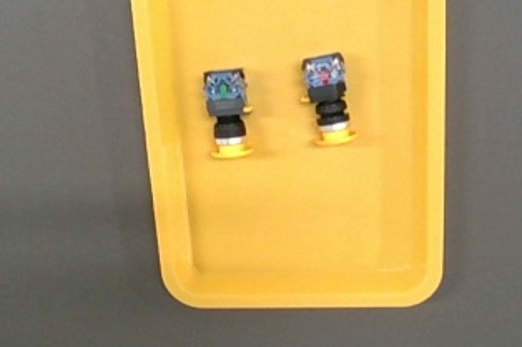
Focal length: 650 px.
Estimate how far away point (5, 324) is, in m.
0.689
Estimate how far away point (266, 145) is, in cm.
60.3
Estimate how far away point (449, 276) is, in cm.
61.6
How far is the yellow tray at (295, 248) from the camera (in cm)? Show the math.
Physical size ≈ 26.4 cm
Opposite edges: (145, 127), (444, 119)
Size in pixels = √((444 - 145)² + (127 - 119)²) = 299 px
Depth = focal length · physical size / size in pixels = 650 · 26.4 / 299 = 57.4 cm
